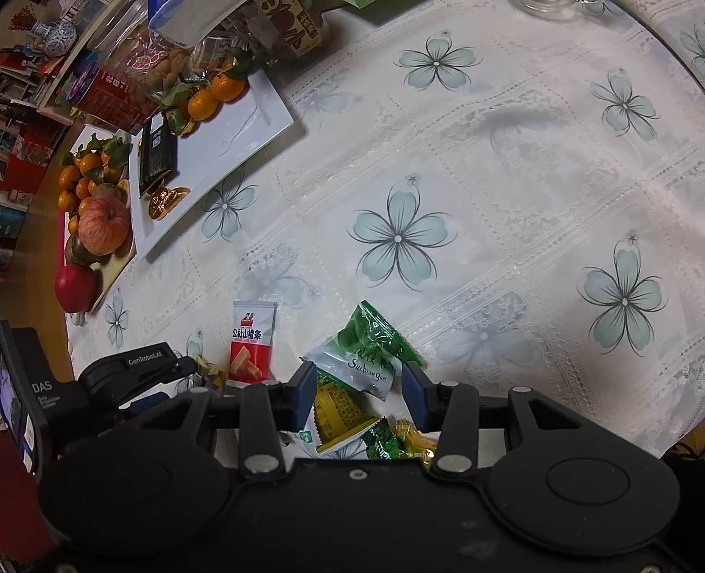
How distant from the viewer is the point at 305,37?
10.44 inches

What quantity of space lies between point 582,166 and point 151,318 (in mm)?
466

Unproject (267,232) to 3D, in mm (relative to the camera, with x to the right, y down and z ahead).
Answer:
(-85, -52, 290)

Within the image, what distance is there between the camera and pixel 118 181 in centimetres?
39.2

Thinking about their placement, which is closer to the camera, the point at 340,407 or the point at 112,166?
the point at 340,407

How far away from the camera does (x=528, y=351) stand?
0.207 m

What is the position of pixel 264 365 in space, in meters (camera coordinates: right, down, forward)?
(-0.082, 0.065, 0.268)

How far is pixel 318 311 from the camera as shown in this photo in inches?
10.39

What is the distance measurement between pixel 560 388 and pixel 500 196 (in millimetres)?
148

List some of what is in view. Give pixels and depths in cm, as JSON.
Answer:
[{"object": "yellow-green packet", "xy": [339, 413], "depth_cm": 22.1}]

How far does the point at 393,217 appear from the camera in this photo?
252 mm

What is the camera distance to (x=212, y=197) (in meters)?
0.321

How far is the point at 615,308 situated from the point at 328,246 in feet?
0.759

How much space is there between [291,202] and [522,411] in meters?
0.260

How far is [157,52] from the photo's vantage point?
1.187 ft

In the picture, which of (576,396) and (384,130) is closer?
(576,396)

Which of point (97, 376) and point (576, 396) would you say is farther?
point (576, 396)

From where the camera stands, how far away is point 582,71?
20.2cm
